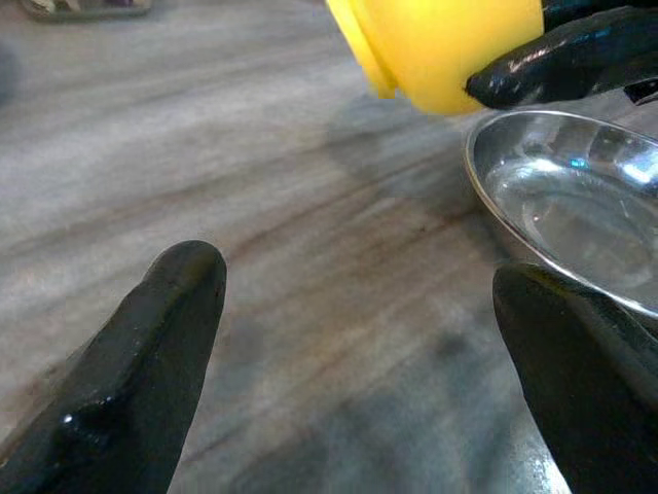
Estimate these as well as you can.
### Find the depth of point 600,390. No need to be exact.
It's roughly 6 centimeters from the lens.

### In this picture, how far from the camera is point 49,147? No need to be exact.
Close to 21 centimeters.

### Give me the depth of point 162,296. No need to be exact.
It's roughly 7 centimeters from the lens.

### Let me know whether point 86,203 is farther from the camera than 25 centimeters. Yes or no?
no

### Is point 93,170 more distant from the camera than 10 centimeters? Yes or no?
yes

